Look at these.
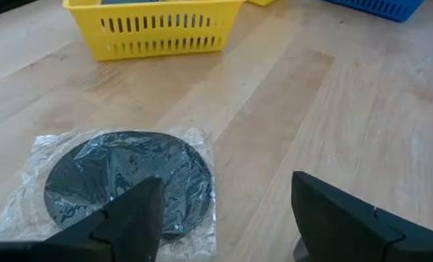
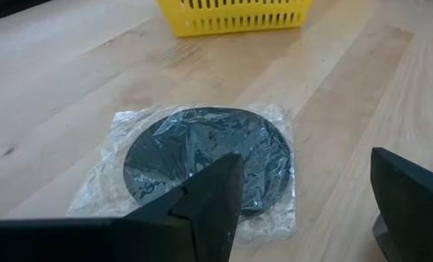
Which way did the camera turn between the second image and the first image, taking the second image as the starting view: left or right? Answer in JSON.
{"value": "right"}
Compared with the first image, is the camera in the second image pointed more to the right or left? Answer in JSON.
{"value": "left"}
